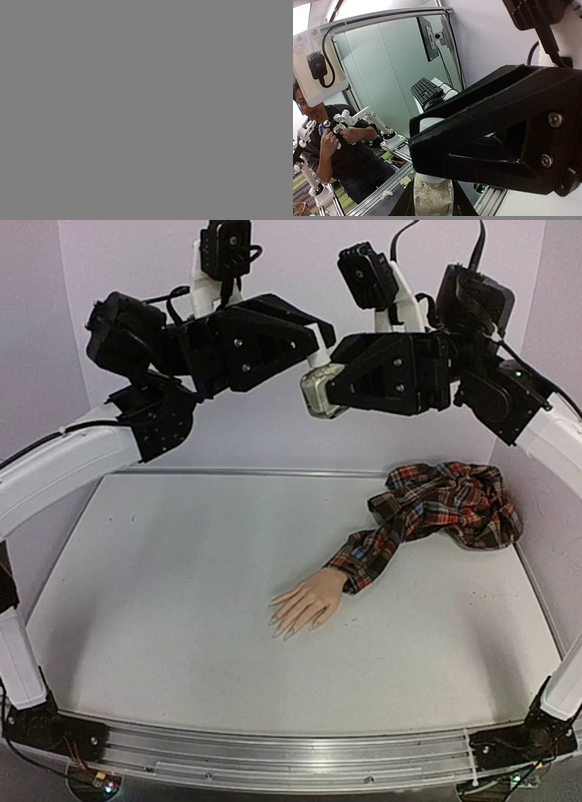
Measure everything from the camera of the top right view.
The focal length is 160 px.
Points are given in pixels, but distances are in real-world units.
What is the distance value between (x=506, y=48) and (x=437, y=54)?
1.201 ft

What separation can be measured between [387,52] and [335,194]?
1.489 meters

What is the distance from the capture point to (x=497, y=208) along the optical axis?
49.1cm

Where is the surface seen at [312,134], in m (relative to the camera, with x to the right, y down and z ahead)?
(-0.715, 0.156, 0.715)

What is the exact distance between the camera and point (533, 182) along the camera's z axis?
6.3cm

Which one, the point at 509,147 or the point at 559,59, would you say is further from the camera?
the point at 509,147

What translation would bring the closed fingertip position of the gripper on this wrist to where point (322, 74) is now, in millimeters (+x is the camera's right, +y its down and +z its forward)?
(-236, -123, 172)

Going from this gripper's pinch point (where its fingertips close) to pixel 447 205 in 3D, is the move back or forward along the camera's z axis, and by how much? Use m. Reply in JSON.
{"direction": "back", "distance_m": 0.026}

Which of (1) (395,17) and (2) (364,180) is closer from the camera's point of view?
(1) (395,17)

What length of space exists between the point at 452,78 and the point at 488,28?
14.51 inches

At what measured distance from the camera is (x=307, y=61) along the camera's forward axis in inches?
9.27

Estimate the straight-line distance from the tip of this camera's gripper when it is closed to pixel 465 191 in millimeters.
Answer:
628

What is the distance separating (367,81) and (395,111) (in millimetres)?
698

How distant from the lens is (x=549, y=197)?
16.92 inches

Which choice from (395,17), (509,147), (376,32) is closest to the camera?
(509,147)

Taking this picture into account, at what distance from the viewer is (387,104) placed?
2.221 meters

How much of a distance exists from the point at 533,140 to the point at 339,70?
363mm

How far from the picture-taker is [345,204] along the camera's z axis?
61.91 inches

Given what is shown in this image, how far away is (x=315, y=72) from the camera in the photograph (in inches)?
9.80

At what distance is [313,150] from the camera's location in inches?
27.88

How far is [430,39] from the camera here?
0.667m

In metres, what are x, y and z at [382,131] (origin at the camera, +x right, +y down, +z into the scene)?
(-0.367, 0.162, 1.053)

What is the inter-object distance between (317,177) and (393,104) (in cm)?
150.1

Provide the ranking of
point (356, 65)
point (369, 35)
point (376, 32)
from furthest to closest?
point (356, 65) → point (369, 35) → point (376, 32)

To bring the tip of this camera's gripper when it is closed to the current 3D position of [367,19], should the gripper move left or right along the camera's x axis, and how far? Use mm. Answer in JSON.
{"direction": "left", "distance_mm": 183}

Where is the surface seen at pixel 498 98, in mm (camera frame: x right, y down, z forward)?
(26, -4, 60)

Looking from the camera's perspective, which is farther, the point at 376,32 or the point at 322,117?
the point at 376,32
